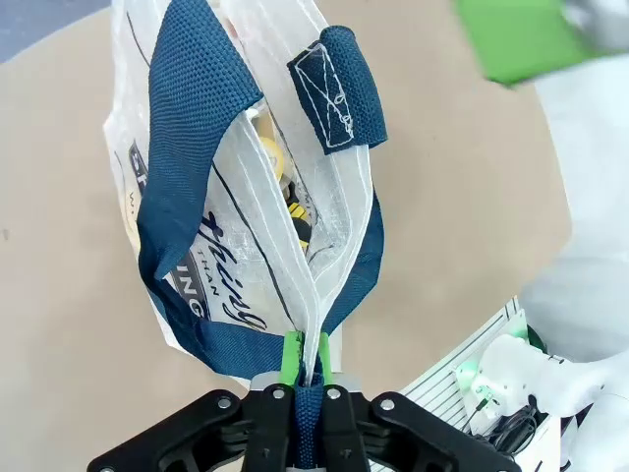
Prompt: By how much does the camera's distance to the spot at (504, 291) exceed its distance to the spot at (78, 64), in cm? Roughly is fine.
Response: 23

Prompt: Give me the difference in range between the spot at (587, 267) and the spot at (47, 167), the first being farther. Measure in cm. Roughly is fine.
Response: 33

Prompt: Give the 3D distance separating the spot at (504, 291) and the spot at (587, 267). Measure in cm. Roughly is fine.
Response: 31

Prompt: i need the depth for the spot at (535, 158)
Measure in cm. Roughly is fine.
Response: 51

Prompt: what is distance of the spot at (410, 169) to the camera
Measure in cm. Roughly is fine.
Response: 43

Prompt: Measure the straight-line distance from the spot at (78, 64) to the spot at (47, 167). Measure in cm. Roughly is fine.
Response: 11

Prompt: What is the depth value of the spot at (67, 301), in cm? Roughly is fine.
Response: 31

